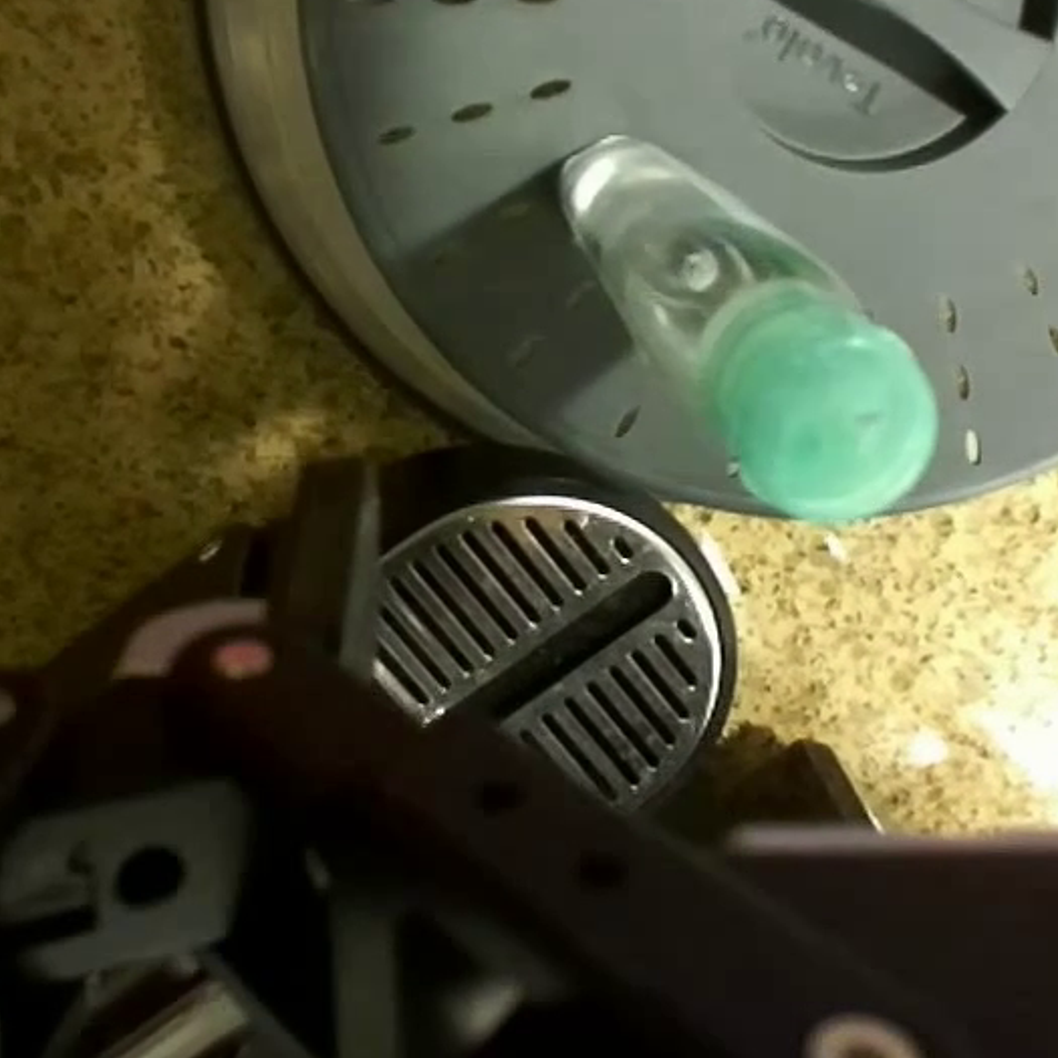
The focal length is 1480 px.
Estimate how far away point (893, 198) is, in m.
0.278
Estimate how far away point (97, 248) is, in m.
0.347
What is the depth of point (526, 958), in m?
0.081
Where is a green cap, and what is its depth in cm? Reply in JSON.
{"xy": [817, 385], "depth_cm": 16.7}
